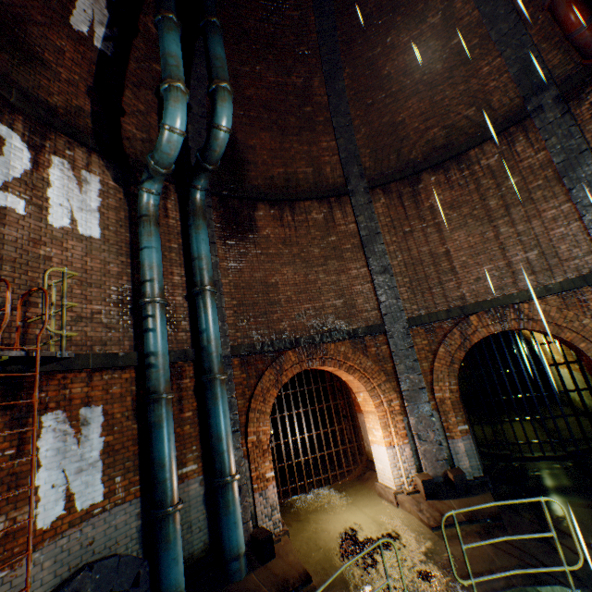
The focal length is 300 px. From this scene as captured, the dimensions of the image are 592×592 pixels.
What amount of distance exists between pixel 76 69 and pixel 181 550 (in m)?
10.4

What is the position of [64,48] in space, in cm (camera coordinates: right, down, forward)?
(-520, -556, 665)

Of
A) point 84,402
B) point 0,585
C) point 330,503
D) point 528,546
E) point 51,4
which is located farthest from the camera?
point 330,503

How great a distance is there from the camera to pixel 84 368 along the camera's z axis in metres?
5.35

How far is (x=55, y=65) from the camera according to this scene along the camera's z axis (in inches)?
254

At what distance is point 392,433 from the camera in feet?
27.9

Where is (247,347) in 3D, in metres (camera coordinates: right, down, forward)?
(-1.32, 1.40, 8.06)

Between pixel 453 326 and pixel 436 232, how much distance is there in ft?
9.93

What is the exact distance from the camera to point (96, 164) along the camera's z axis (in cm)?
684

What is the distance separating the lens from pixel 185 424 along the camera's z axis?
661cm

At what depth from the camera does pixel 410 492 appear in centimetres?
791

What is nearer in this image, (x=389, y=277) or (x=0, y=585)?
(x=0, y=585)

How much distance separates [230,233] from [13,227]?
16.3 ft

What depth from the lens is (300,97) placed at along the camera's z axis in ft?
35.0

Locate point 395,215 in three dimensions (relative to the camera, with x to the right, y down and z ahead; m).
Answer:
(3.38, -2.72, 10.07)

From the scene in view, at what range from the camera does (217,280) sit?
8117 millimetres

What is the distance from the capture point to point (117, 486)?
5.32m

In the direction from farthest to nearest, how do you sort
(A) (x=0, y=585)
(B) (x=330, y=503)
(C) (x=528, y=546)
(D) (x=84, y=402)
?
1. (B) (x=330, y=503)
2. (C) (x=528, y=546)
3. (D) (x=84, y=402)
4. (A) (x=0, y=585)

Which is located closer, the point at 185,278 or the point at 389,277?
the point at 185,278

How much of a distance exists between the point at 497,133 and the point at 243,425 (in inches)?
435

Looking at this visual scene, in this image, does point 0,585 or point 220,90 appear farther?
point 220,90

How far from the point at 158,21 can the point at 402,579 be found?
1156 centimetres

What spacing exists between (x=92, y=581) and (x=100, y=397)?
2708mm
